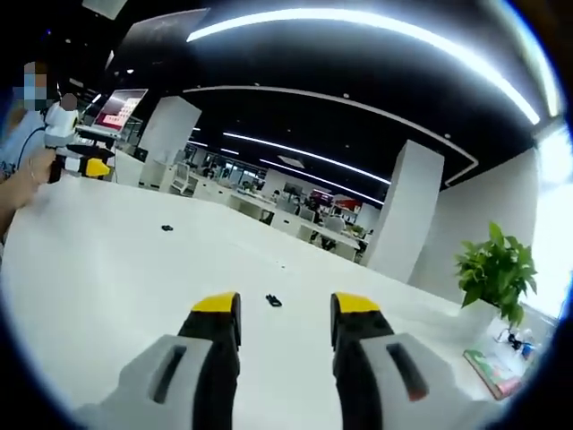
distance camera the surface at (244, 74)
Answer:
254.9 centimetres.
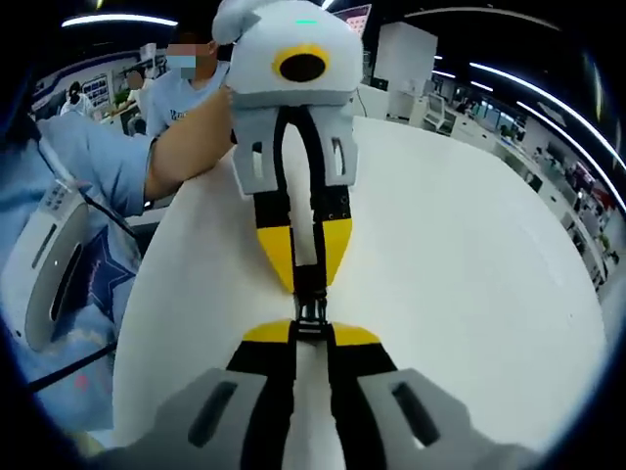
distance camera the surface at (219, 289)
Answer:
14.1 centimetres.
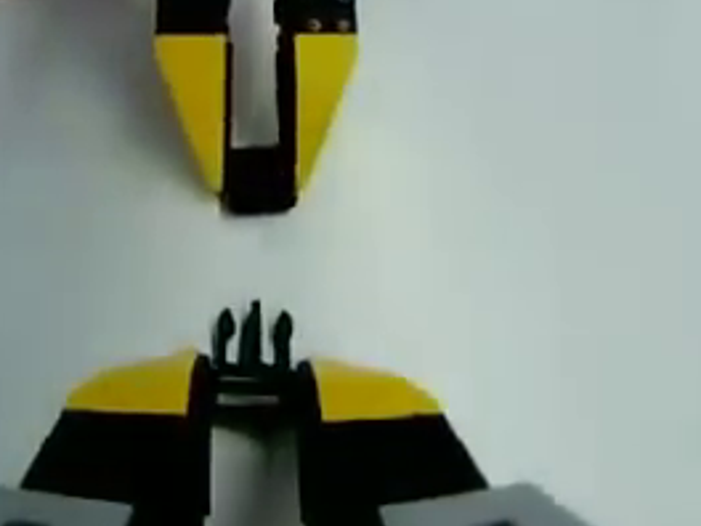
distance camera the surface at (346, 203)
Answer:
18.1 centimetres.
